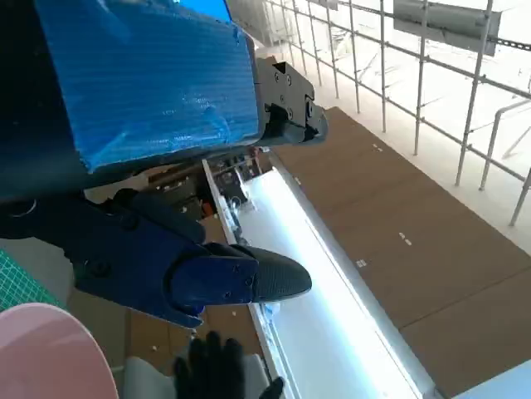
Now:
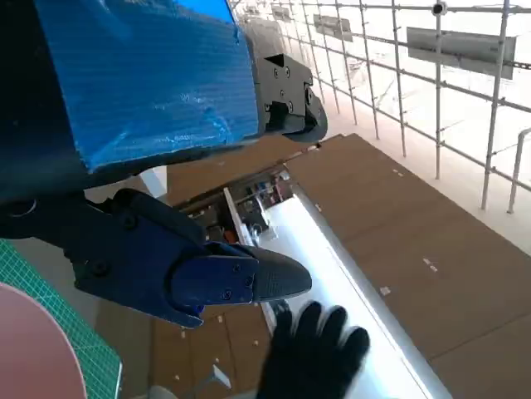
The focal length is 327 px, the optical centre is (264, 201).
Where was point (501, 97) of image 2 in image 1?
[482, 74]
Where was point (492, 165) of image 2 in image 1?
[468, 143]
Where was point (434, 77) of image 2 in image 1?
[418, 51]
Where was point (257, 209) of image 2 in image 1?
[236, 181]
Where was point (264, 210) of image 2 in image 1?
[243, 183]
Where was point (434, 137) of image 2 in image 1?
[414, 113]
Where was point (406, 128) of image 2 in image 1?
[387, 103]
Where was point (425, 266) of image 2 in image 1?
[400, 240]
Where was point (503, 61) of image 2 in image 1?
[487, 37]
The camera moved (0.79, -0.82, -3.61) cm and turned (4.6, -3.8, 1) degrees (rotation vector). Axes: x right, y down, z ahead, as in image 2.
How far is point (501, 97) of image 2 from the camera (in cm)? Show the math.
Match in image 1: (482, 74)
Lens distortion: small
Corrected for the turn = (482, 74) rotated by (-4.6, 3.8, -1) degrees = (506, 94)
Disparity in x = 506 - 501 = 5 px, too small to triangulate
Estimated depth ≈ 255.3 cm
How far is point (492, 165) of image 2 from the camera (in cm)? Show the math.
Match in image 1: (468, 143)
Lens distortion: small
Corrected for the turn = (468, 143) rotated by (-4.6, 3.8, -1) degrees = (496, 164)
Disparity in x = 496 - 492 = 4 px, too small to triangulate
Estimated depth ≈ 277.7 cm
